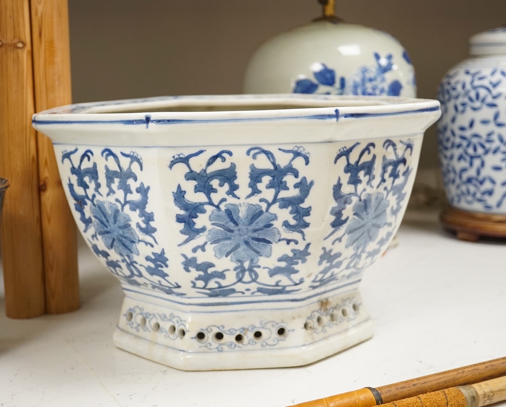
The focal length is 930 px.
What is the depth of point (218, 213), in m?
0.84
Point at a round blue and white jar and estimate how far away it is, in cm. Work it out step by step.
Position in the image: (331, 63)
Opposite edges: (249, 61), (412, 64)
Apparent span = sqrt((412 - 249)**2 + (64 - 61)**2) = 163 px
Physical span ~ 21.5 cm
Depth = focal length * physical span / apparent span = 930 * 21.5 / 163 = 122.7 cm
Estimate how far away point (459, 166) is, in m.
1.34
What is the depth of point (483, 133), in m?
1.30
